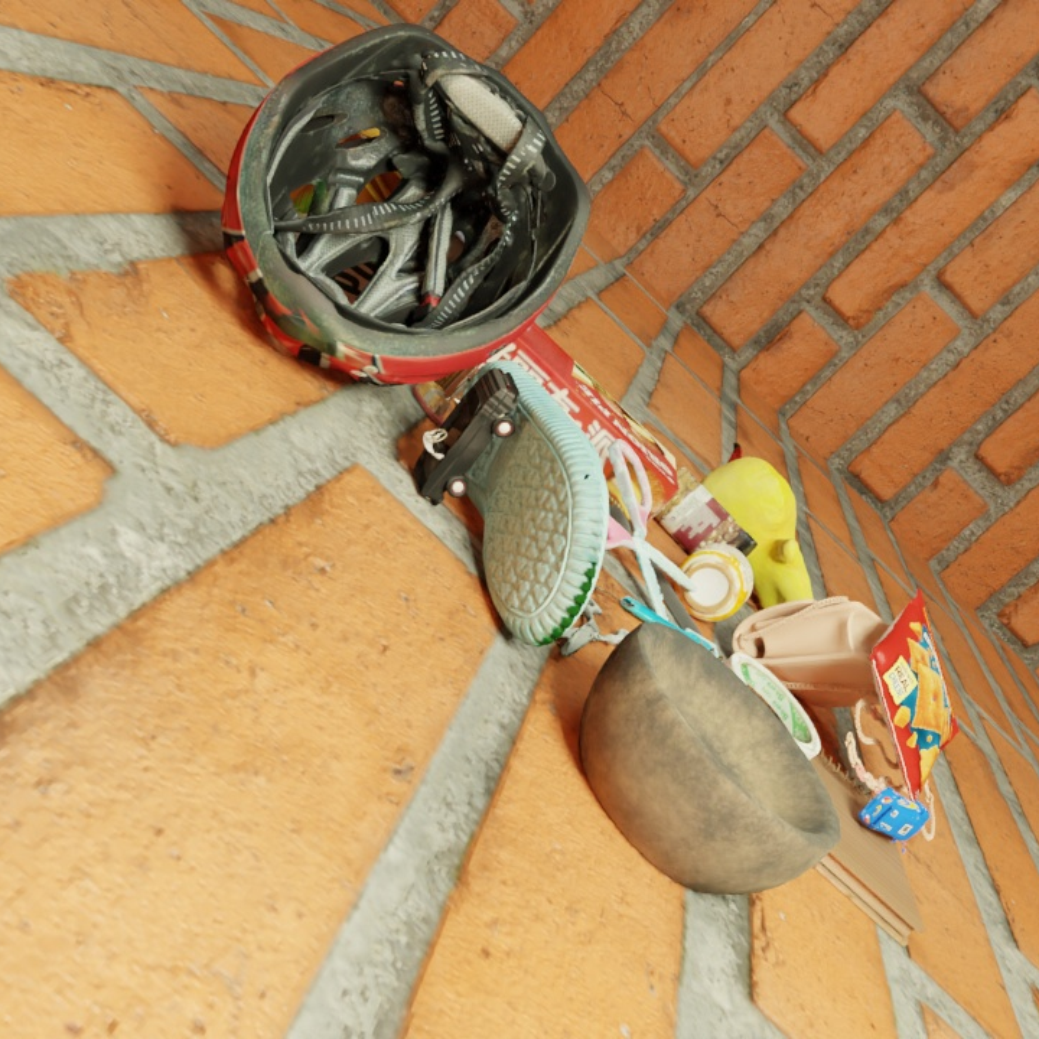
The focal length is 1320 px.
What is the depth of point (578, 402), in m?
1.162
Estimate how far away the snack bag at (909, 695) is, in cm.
105.5
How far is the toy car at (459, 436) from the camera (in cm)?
83.4
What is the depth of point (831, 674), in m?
1.040
